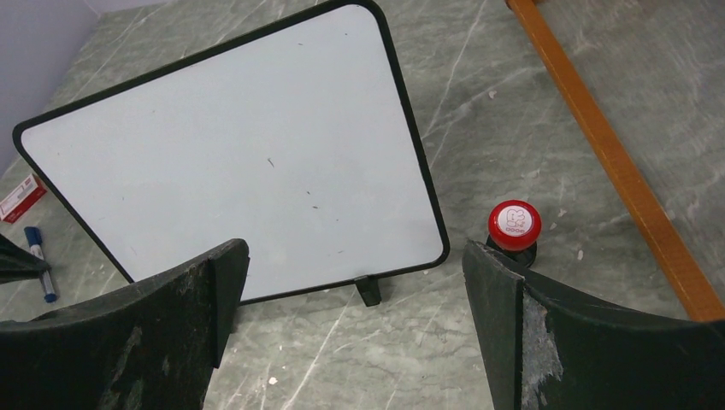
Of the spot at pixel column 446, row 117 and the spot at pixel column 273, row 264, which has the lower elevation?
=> It's the spot at pixel column 446, row 117.
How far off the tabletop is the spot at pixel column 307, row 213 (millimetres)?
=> Its height is 90 millimeters.
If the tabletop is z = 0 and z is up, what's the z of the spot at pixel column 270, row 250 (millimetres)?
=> Its height is 68 millimeters.
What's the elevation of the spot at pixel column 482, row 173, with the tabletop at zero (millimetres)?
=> It's 0 millimeters up.
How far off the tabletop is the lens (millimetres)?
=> The camera is at 333 millimeters.
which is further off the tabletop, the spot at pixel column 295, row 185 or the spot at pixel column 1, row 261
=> It's the spot at pixel column 295, row 185.
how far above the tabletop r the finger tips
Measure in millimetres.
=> The drop is 198 millimeters.
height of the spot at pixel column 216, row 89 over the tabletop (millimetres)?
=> Its height is 179 millimeters.
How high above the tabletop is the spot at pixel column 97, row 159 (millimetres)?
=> Its height is 162 millimeters.
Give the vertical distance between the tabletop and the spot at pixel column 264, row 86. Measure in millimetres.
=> Its height is 173 millimeters.
